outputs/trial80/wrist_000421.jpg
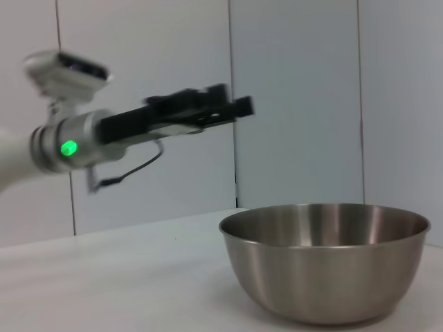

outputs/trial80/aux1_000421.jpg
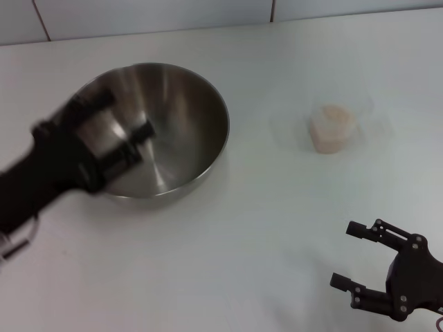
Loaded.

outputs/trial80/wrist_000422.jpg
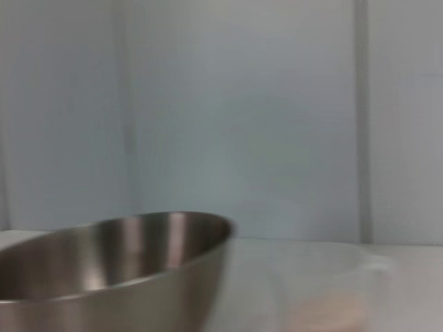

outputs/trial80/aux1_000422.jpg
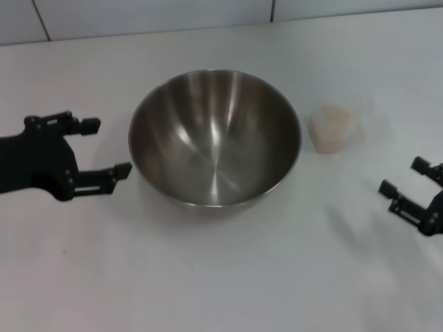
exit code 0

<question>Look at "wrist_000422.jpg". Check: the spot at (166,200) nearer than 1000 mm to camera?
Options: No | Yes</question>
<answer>Yes</answer>
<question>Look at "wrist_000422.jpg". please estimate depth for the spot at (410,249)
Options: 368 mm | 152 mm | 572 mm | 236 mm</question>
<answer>572 mm</answer>
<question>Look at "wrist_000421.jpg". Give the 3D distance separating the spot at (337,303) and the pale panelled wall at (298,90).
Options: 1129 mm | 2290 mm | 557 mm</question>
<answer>557 mm</answer>
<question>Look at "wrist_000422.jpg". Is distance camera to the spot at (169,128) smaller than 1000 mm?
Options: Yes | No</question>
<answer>Yes</answer>
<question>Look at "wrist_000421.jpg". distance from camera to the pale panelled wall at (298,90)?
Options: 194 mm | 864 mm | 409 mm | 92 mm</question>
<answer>864 mm</answer>
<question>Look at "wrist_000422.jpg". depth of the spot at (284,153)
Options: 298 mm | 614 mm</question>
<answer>614 mm</answer>
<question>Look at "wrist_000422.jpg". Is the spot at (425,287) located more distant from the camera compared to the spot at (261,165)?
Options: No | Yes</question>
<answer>No</answer>
